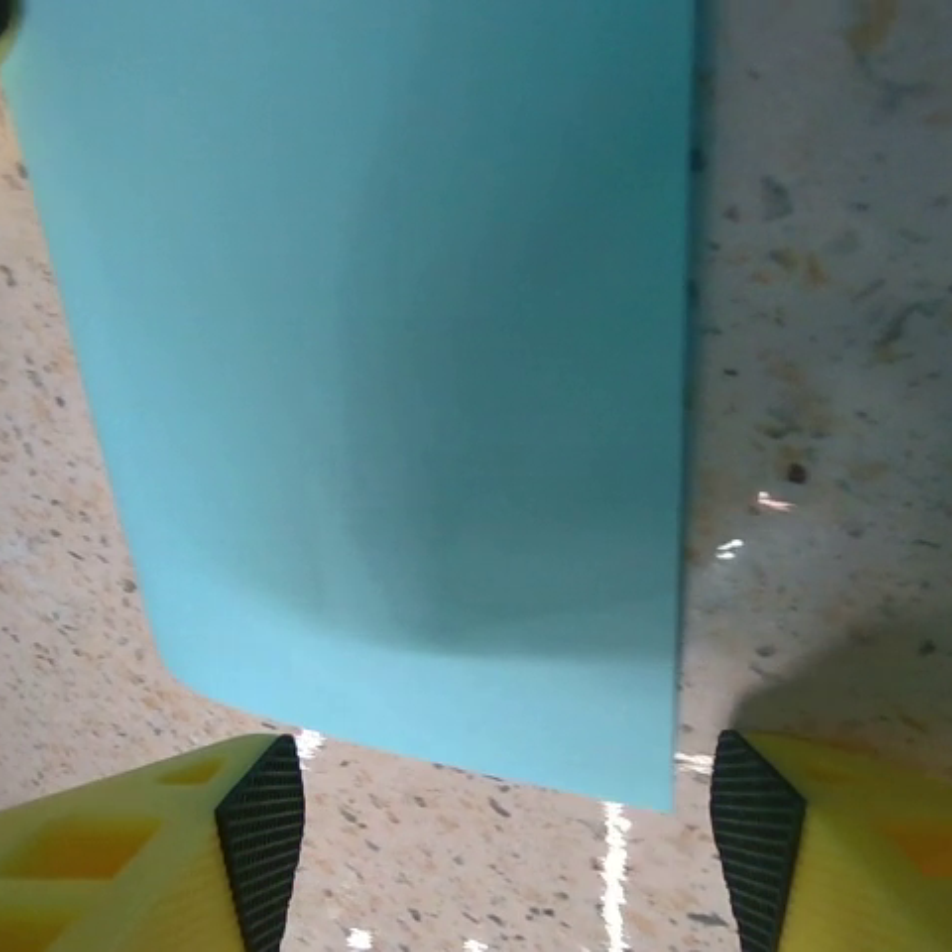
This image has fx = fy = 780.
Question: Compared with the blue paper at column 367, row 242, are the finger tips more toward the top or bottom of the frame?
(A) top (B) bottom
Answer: (B) bottom

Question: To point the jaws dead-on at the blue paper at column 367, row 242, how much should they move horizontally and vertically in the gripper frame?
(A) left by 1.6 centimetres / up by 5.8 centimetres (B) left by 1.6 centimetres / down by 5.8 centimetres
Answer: (A) left by 1.6 centimetres / up by 5.8 centimetres

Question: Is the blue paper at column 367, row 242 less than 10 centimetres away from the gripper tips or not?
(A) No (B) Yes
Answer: (B) Yes

